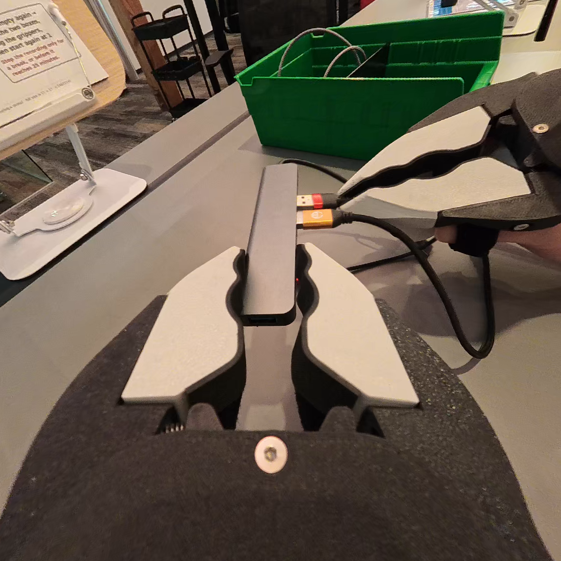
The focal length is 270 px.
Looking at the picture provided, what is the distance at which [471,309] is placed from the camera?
8.59 inches

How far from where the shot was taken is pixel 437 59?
1.245 feet

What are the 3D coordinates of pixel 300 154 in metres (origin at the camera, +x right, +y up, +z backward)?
(0.029, 0.195, -0.398)

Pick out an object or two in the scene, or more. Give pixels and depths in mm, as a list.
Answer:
- counter (76,327): 273 mm
- hub (273,237): 149 mm
- stand (59,217): 386 mm
- green bin (362,103): 294 mm

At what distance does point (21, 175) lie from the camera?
2403 millimetres

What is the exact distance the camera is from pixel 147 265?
31.0cm

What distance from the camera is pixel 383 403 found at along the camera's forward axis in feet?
0.212

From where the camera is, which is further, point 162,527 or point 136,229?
point 136,229

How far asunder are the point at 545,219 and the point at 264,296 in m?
0.138

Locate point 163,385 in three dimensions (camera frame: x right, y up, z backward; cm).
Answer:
(-2.9, -2.5, -6.6)

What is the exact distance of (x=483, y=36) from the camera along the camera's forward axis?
1.120 feet

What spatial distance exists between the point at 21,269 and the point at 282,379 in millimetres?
375

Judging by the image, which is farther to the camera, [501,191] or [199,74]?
[199,74]

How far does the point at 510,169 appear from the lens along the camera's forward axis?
138 mm

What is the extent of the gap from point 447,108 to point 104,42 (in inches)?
15.94

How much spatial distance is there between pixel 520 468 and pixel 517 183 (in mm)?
158

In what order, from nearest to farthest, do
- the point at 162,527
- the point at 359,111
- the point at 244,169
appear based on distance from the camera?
the point at 162,527 → the point at 359,111 → the point at 244,169

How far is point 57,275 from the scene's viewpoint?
32.6cm
